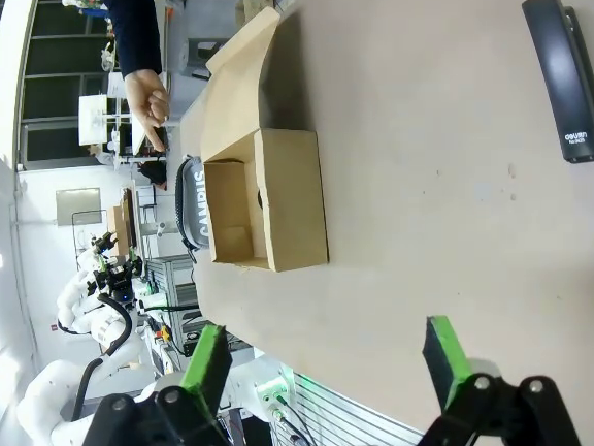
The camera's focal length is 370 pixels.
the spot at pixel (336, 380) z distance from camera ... 51 centimeters.
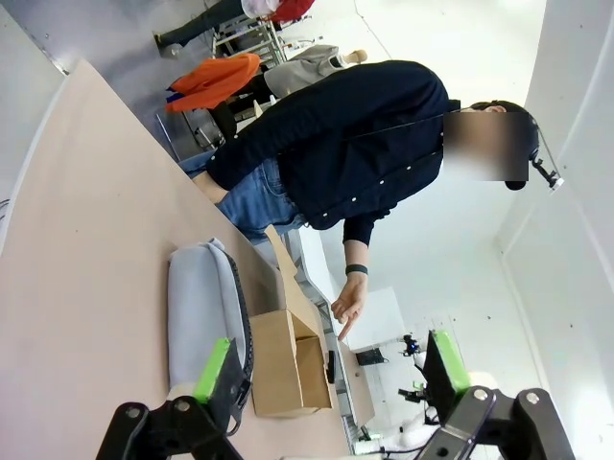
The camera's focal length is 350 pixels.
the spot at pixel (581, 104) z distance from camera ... 158 centimeters.
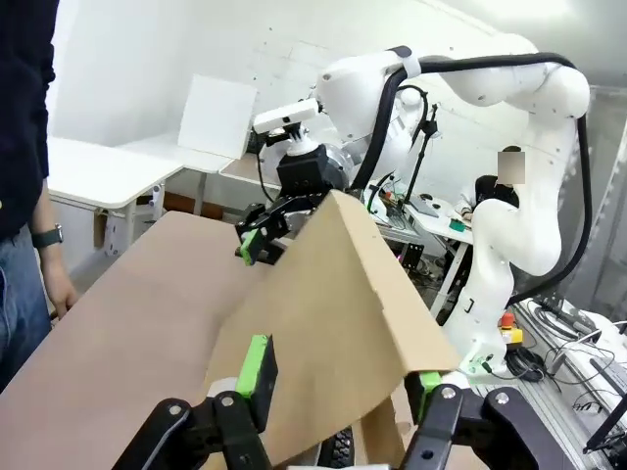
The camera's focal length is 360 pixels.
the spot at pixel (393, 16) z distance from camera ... 262 centimeters.
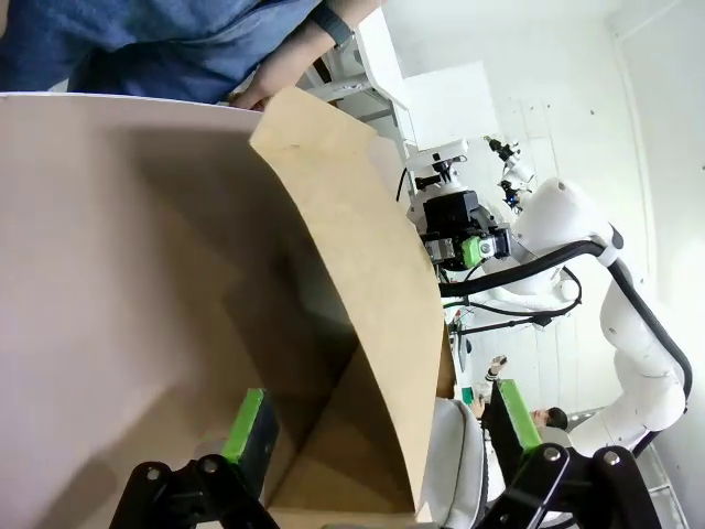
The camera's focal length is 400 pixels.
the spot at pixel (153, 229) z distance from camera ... 17 centimeters.
